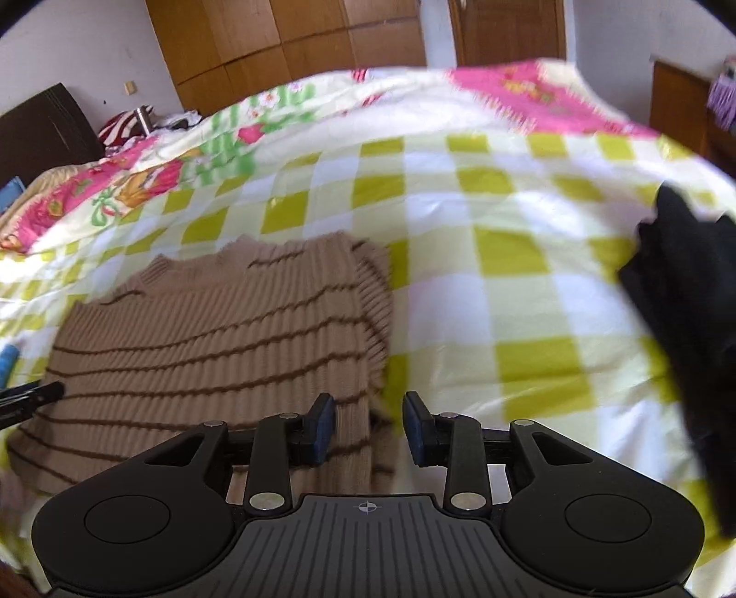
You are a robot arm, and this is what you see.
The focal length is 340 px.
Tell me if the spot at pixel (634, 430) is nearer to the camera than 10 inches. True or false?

True.

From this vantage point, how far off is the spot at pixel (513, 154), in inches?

14.3

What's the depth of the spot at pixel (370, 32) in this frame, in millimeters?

1497

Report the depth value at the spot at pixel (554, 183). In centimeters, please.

31.4

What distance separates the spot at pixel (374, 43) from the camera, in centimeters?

155.3

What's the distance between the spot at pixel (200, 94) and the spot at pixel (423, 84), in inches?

78.1

